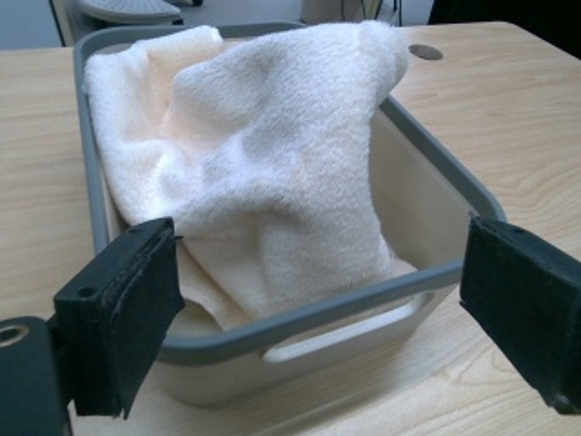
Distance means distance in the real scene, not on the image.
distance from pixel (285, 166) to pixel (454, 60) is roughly 48.1 cm
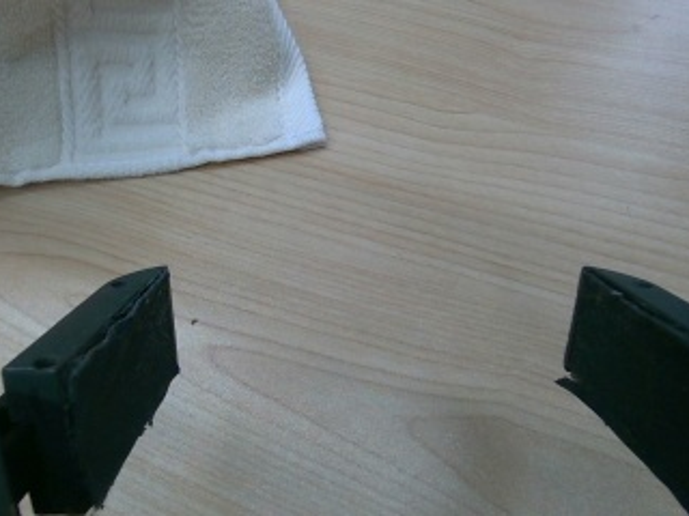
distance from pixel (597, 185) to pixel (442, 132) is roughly 5.9 cm
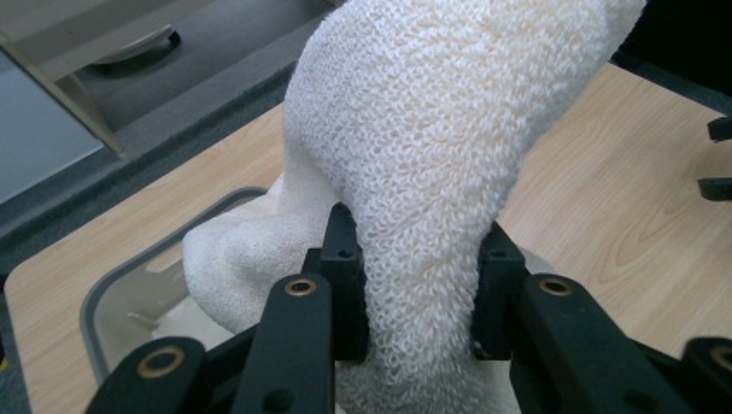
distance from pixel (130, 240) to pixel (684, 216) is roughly 63.3 cm
